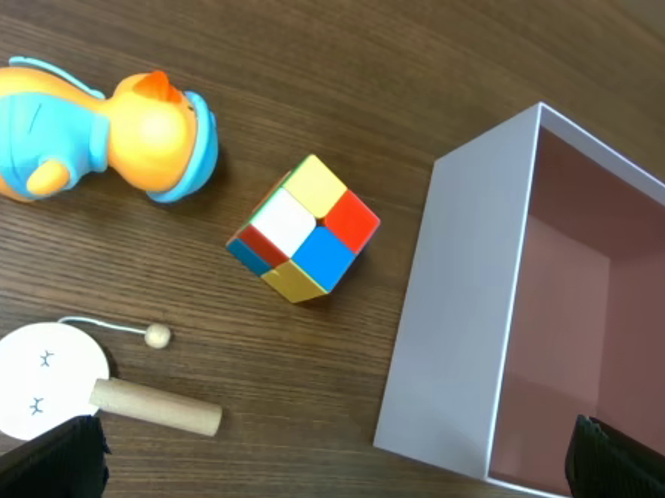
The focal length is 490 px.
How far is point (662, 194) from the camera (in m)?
0.301
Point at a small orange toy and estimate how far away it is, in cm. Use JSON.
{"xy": [41, 133], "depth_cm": 18.6}
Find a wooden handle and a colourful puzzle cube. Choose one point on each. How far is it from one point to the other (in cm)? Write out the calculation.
Wooden handle: at (123, 397), depth: about 21.5 cm
Colourful puzzle cube: at (298, 243), depth: about 22.7 cm
Offset across the image: about 10.4 cm
Depth offset = 22.7 - 21.5 = 1.2 cm
Distance = sqrt(offset across the image^2 + depth offset^2) = sqrt(10.4^2 + 1.2^2) = 10.5 cm
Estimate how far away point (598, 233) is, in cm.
36.6
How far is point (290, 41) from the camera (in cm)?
30.3
